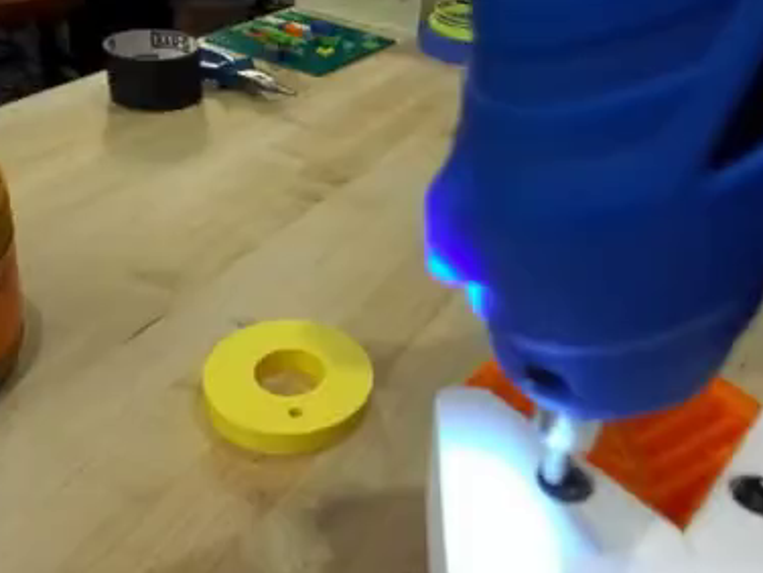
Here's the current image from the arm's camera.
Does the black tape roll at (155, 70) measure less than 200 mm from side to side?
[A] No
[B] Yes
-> B
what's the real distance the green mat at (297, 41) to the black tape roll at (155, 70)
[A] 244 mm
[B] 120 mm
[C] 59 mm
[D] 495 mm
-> A
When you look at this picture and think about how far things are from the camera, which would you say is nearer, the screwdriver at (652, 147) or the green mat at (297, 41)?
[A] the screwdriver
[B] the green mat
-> A
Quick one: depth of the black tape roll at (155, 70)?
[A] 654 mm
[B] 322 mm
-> A
